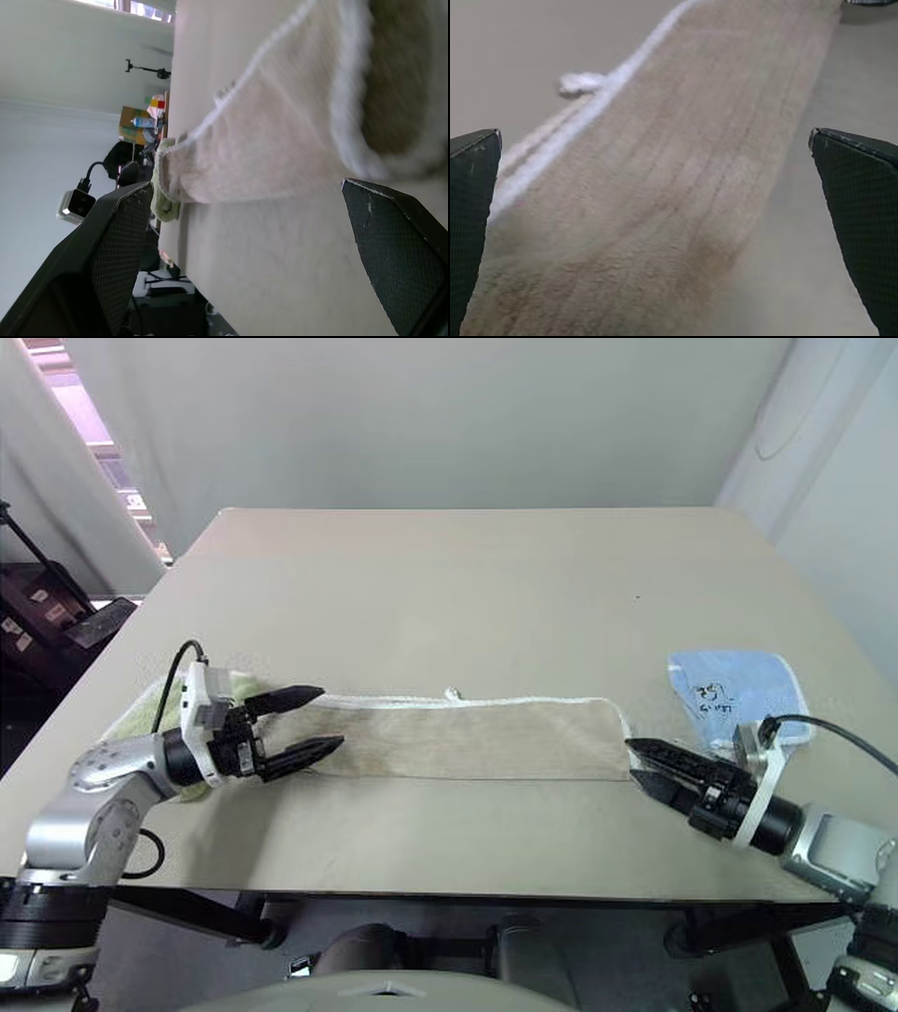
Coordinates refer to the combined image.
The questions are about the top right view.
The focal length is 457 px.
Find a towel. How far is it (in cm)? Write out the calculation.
Location: (705, 130)
Edges: (529, 134), (752, 229)
Apparent size = sqrt((752 - 529)^2 + (229 - 134)^2) = 242 px
Real size: about 11.3 cm
Depth = focal length * real size / apparent size = 457 * 11.3 / 242 = 21.3 cm
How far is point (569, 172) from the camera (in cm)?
20.8
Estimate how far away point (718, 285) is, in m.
0.165
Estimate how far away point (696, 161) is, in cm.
21.4
